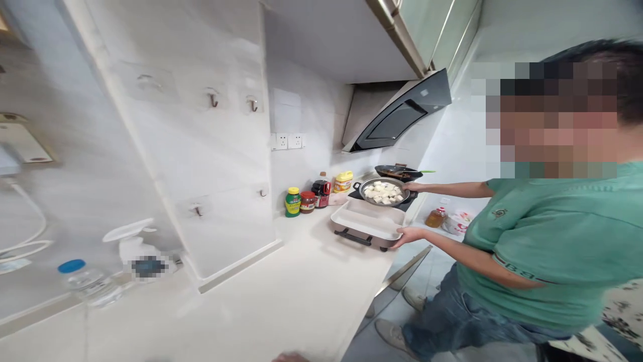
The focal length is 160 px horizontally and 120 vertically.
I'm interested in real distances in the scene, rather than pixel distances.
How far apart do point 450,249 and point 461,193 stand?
17.63 inches

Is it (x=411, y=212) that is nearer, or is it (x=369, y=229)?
(x=369, y=229)

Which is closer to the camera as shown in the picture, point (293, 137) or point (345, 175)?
point (293, 137)

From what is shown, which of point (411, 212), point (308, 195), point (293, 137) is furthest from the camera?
point (411, 212)

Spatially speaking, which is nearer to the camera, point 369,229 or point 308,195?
point 369,229

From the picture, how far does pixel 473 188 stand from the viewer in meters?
0.777

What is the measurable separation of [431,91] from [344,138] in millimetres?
522

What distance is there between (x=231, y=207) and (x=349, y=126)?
34.80 inches

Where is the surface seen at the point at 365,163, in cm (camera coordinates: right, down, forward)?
(37.2, -22.2, 158.7)

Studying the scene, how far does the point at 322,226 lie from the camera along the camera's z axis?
0.811m

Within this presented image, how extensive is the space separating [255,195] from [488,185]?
0.929 meters

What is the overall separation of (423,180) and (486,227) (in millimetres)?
1096

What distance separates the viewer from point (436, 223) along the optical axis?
2.248 metres

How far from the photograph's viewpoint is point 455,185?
80.6 cm

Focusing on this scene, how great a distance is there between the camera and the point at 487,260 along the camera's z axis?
435 millimetres

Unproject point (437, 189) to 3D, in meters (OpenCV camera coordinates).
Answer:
(0.572, 0.056, 0.842)

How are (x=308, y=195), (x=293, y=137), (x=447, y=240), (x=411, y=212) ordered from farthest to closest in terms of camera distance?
(x=411, y=212), (x=308, y=195), (x=293, y=137), (x=447, y=240)

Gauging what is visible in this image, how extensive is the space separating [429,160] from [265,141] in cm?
156.0

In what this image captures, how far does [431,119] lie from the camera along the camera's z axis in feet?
4.674

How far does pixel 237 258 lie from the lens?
554mm

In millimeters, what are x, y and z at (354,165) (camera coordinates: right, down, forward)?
(245, -177, 1424)

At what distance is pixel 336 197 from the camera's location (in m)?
1.181

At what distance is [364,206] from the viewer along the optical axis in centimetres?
92.3
